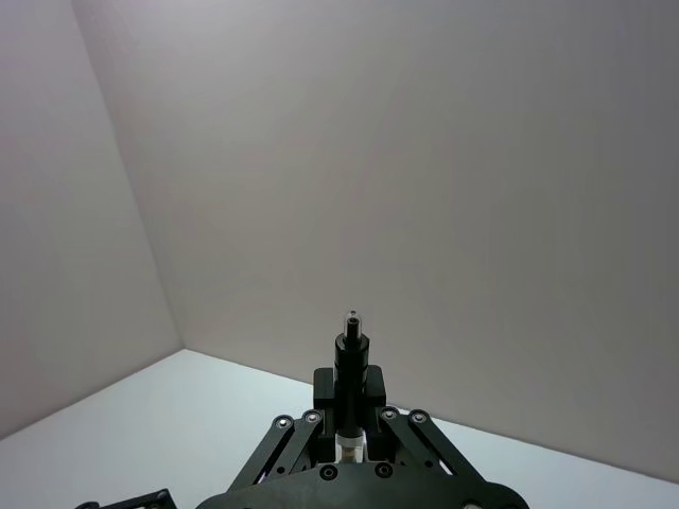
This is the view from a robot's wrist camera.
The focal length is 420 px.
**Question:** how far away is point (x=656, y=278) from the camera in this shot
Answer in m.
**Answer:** About 0.36 m from the camera.

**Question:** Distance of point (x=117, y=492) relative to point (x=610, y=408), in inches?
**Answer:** About 24 in, straight-line.

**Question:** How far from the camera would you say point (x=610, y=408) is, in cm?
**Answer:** 42 cm, roughly.

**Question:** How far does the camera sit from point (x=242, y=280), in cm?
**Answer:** About 75 cm.

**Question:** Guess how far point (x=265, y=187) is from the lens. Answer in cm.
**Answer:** Close to 63 cm.

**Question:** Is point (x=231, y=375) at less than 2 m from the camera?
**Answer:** yes

